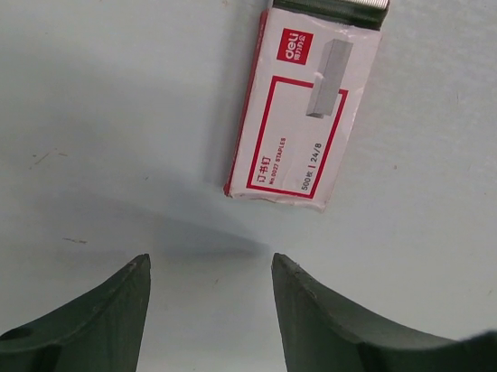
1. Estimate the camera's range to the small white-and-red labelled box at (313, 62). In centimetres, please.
11
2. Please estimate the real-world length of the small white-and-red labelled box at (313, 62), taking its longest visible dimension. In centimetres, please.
6
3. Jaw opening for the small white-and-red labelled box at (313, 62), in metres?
0.04
